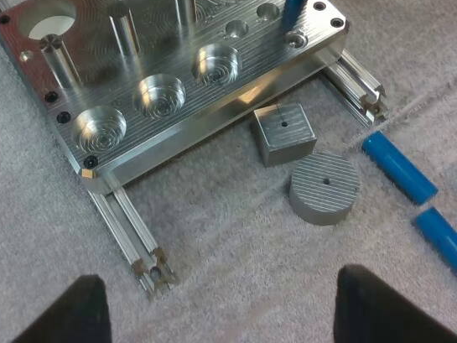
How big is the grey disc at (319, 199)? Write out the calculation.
True size ≈ 5.4 cm
Edges: (312, 223), (334, 155)
Size in pixels = √((334 − 312)² + (223 − 155)²) = 71 px
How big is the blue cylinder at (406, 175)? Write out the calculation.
True size ≈ 6.4 cm
Edges: (368, 137), (429, 198)
Size in pixels = √((429 − 368)² + (198 − 137)²) = 86 px
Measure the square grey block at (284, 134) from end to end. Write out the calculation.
True size ≈ 4.6 cm
Edges: (278, 105), (291, 161)
Size in pixels = √((291 − 278)² + (161 − 105)²) = 57 px
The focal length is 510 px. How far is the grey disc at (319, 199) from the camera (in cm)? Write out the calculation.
Depth = focal length × true size / size in pixels = 510 × 5.4 / 71 = 38.8 cm
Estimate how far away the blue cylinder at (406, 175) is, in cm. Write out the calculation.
Depth = focal length × true size / size in pixels = 510 × 6.4 / 86 = 38.0 cm
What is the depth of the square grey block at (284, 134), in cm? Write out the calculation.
Depth = focal length × true size / size in pixels = 510 × 4.6 / 57 = 41.2 cm
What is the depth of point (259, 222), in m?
0.39
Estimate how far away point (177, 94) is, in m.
0.40
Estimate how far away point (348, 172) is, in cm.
37.9
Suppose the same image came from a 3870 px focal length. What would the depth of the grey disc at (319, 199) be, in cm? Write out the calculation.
Depth = focal length × true size / size in pixels = 3870 × 5.4 / 71 = 294.3 cm
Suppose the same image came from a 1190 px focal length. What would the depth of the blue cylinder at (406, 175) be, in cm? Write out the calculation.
Depth = focal length × true size / size in pixels = 1190 × 6.4 / 86 = 88.6 cm
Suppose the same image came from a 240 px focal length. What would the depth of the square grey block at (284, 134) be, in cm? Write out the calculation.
Depth = focal length × true size / size in pixels = 240 × 4.6 / 57 = 19.4 cm
